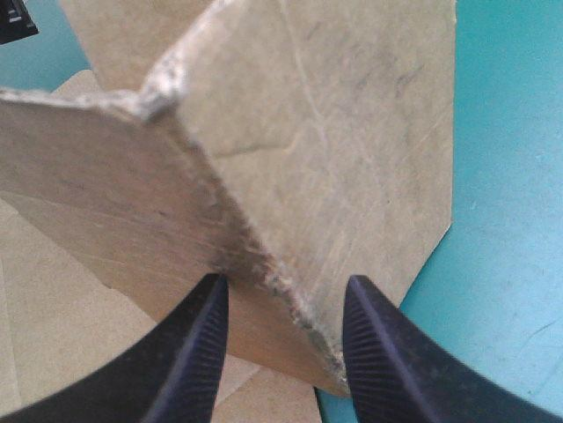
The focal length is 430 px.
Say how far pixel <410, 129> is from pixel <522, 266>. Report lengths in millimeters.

105 mm

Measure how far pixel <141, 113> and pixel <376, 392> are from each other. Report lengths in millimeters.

69 mm

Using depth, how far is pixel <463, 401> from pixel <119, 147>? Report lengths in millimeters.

73 mm

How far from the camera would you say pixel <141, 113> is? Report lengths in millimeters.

72 mm

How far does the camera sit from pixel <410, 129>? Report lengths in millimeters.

152 mm

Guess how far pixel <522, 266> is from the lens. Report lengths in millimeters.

207 mm

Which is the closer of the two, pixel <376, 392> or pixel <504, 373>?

pixel <376, 392>

